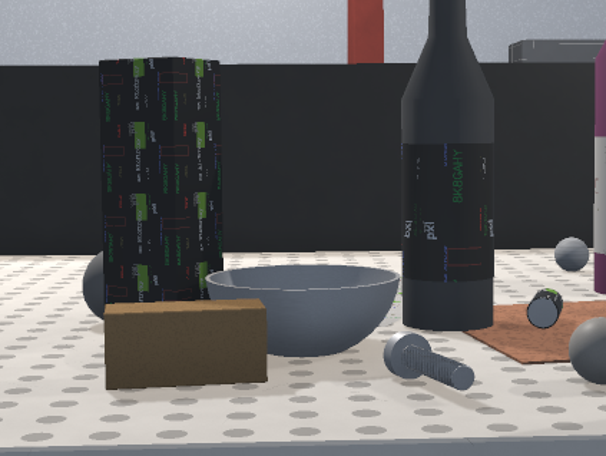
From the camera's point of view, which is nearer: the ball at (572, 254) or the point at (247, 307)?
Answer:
the point at (247, 307)
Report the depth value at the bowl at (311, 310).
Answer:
~75.8cm
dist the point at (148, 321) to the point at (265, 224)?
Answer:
~78.4cm
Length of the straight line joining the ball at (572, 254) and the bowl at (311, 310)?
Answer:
~56.0cm
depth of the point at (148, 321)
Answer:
~70.5cm
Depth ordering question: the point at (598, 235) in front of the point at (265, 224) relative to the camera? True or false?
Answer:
true
